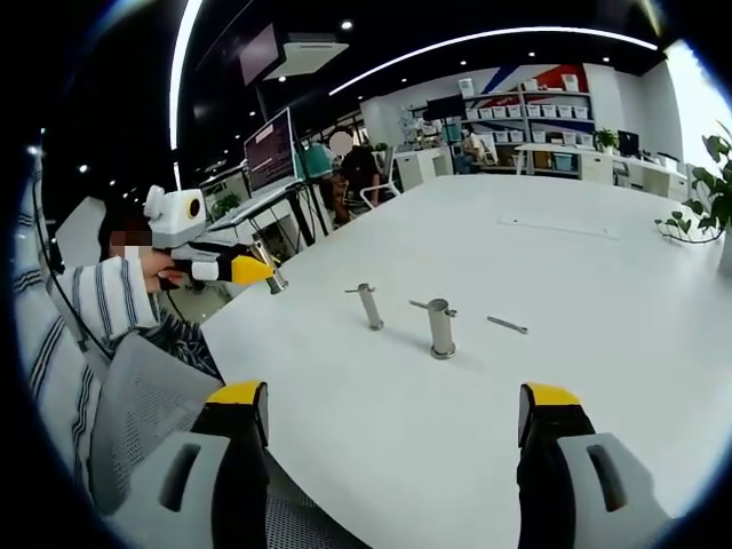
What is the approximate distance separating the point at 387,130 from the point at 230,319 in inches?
243.02

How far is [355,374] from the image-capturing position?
0.810ft

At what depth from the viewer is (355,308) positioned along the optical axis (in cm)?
35.3

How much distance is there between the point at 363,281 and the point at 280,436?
279 millimetres

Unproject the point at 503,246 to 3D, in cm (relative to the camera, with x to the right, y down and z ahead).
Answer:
(22.0, -6.0, 39.5)

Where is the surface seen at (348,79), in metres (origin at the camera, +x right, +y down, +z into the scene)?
(-0.675, -4.081, 3.650)

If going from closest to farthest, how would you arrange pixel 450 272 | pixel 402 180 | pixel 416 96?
pixel 450 272, pixel 402 180, pixel 416 96

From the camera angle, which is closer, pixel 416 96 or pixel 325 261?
pixel 325 261

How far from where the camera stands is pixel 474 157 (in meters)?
3.700

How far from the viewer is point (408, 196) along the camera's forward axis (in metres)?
0.865

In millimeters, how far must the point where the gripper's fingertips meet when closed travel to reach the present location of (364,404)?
106

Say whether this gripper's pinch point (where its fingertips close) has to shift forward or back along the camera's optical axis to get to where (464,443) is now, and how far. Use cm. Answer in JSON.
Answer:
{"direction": "forward", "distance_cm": 2.9}

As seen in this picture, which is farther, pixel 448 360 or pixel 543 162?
pixel 543 162

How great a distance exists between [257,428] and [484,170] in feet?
15.507

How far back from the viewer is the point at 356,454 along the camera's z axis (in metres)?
0.167

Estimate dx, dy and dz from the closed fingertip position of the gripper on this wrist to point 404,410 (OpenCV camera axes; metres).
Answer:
(0.017, 0.057, 0.072)

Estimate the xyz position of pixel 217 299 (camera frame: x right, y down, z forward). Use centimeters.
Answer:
(-193.0, 22.6, 238.8)

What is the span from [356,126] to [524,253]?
6292 mm

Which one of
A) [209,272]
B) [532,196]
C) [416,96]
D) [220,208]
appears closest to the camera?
[209,272]

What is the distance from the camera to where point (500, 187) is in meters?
0.743

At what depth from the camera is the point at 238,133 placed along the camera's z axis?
3.683m

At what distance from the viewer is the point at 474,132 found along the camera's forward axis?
4087 mm

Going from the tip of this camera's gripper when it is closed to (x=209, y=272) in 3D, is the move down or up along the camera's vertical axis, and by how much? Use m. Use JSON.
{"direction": "up", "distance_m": 0.069}

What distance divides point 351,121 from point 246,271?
6.639 m

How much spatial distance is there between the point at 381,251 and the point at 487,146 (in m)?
4.581

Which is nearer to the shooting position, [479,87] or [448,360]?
[448,360]

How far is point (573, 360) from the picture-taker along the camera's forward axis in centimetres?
17.6
